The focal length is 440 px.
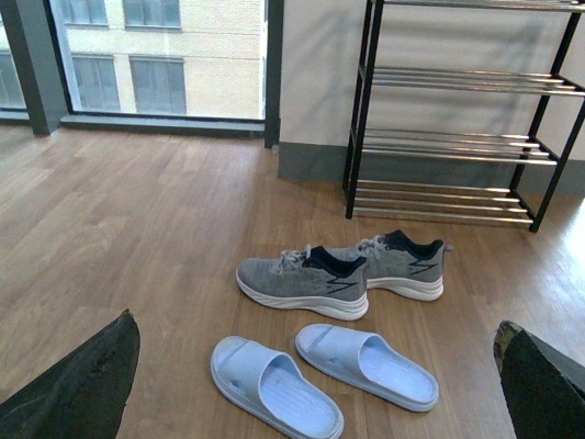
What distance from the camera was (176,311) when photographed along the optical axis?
80.6 centimetres

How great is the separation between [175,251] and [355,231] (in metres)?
0.43

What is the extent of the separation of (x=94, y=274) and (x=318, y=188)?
0.67 meters

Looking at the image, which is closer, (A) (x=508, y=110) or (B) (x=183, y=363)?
(B) (x=183, y=363)

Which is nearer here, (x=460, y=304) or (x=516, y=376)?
(x=516, y=376)

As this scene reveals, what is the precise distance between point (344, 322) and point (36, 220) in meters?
0.81

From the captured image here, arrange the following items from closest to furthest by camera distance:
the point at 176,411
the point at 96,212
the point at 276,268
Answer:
1. the point at 176,411
2. the point at 276,268
3. the point at 96,212

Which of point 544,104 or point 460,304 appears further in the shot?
point 544,104

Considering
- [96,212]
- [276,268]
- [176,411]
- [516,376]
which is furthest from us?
[96,212]

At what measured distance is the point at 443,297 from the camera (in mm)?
874

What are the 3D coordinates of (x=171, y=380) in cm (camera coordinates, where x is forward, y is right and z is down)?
(67.3, -19.1, 25.4)

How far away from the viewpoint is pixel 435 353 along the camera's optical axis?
750mm

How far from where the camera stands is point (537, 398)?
8.4 centimetres

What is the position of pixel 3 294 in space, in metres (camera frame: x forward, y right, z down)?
(0.823, -0.566, 0.147)

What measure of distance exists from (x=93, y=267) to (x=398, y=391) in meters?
0.66

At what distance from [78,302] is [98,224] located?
0.995 ft

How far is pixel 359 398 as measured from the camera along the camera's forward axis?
2.186 feet

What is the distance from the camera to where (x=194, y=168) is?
139.4 centimetres

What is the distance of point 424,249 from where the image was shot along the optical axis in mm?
874

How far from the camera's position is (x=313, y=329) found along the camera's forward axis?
759 mm

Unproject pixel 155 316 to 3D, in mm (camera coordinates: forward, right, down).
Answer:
(789, -253, 179)

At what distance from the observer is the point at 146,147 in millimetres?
1557

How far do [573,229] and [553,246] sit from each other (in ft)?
0.41
